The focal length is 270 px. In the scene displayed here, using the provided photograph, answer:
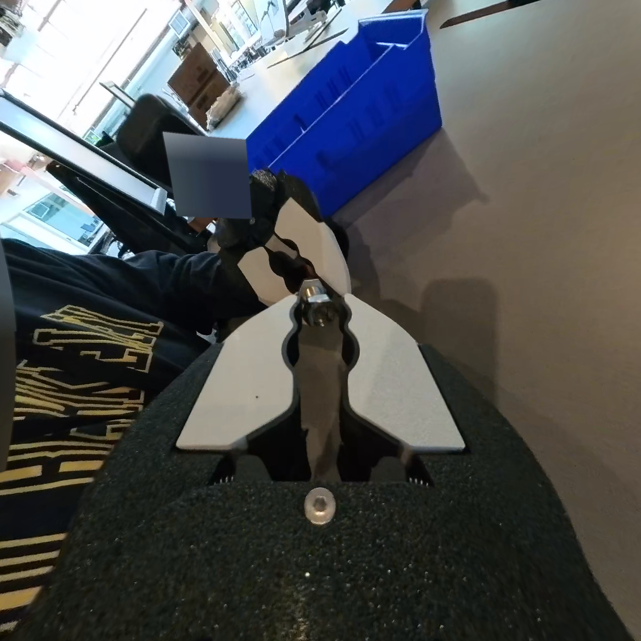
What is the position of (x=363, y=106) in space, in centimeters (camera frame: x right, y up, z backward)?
(4.4, 22.1, -27.8)

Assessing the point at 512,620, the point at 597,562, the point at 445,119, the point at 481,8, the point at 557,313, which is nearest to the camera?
the point at 512,620

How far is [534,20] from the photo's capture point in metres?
0.31

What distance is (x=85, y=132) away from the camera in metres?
4.34

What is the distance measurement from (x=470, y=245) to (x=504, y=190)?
0.189ft

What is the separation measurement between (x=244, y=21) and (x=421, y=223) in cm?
643.5

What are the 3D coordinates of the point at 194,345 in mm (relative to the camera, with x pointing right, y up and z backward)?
(-155, -30, -331)

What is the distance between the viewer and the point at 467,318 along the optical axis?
0.19m

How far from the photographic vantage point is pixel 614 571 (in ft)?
0.35

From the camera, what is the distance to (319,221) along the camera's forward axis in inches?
7.08

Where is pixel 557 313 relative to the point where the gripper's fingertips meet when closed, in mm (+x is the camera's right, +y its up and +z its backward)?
(143, -6, -19)

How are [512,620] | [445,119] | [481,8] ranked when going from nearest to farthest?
[512,620]
[445,119]
[481,8]

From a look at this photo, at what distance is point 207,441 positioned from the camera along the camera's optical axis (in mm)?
63

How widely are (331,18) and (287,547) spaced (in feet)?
4.36

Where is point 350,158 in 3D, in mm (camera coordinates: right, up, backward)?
(35, 191, -316)

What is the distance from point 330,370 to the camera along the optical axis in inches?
9.57

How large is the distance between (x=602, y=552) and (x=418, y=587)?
0.14 metres

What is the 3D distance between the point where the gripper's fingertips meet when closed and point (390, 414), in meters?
0.08

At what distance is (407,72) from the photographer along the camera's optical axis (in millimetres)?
266

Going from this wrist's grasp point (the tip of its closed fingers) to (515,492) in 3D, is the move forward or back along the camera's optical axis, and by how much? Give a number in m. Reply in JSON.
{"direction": "back", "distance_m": 0.089}

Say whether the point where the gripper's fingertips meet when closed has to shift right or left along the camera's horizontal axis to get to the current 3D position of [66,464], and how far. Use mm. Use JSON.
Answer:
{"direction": "left", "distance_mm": 162}

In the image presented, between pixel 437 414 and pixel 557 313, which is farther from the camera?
pixel 557 313

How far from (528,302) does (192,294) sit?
1.207ft

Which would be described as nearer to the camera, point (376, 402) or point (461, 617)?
point (461, 617)

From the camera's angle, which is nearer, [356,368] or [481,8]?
[356,368]

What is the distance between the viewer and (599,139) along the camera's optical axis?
0.20 metres

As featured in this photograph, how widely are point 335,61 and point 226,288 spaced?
37.9cm
